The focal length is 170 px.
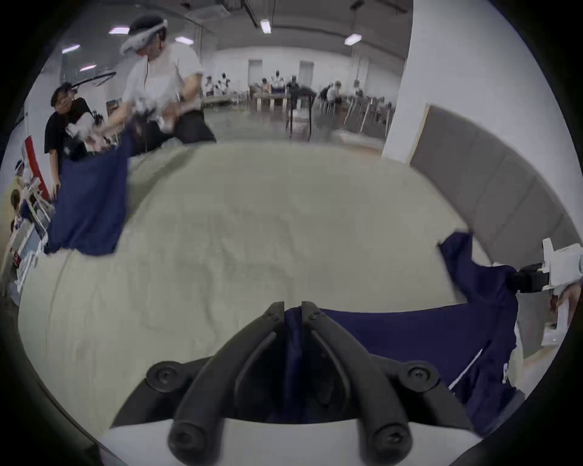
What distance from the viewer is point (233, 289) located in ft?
0.83

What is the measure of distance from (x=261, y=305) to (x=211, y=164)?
0.50m

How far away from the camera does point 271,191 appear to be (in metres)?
0.43

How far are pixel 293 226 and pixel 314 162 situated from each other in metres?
0.35

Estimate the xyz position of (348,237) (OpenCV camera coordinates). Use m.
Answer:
(0.118, 0.008, 0.351)

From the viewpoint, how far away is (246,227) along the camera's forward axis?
0.34 metres

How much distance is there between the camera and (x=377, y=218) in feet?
1.33

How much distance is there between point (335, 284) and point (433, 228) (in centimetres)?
39.5

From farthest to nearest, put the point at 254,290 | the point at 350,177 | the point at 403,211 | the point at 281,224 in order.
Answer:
the point at 350,177 → the point at 403,211 → the point at 281,224 → the point at 254,290

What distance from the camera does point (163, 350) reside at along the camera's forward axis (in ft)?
0.54

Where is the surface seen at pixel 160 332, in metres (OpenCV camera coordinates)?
(-0.199, 0.150, 0.182)

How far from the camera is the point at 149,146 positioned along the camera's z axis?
0.74 meters

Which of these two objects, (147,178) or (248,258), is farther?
(147,178)

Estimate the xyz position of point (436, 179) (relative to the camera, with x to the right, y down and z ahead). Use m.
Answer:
(0.688, -0.259, 0.608)

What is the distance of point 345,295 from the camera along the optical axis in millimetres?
265

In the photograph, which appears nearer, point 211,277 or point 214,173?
point 211,277

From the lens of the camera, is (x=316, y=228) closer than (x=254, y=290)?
No

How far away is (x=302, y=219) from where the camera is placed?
0.37 m

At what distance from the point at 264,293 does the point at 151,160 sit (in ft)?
2.67

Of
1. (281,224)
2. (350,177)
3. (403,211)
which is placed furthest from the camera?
(350,177)

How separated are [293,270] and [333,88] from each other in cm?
700.2

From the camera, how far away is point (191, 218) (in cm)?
34.4

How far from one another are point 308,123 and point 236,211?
272.5 cm
